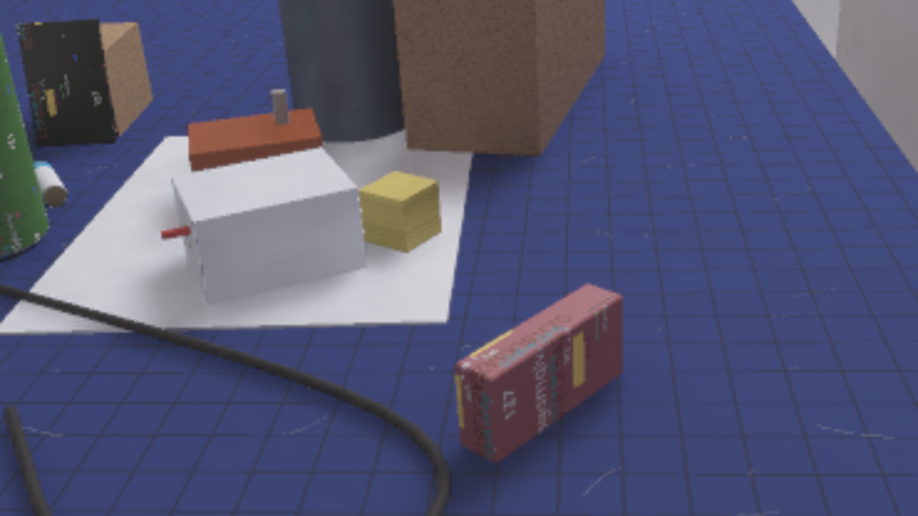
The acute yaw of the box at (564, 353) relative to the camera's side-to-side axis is 46°.
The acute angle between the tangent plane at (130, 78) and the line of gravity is 0°.
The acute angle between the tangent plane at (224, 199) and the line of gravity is 90°.
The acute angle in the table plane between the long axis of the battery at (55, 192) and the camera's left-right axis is 61°.
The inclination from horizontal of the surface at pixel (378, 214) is 90°.
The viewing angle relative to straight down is 64°.
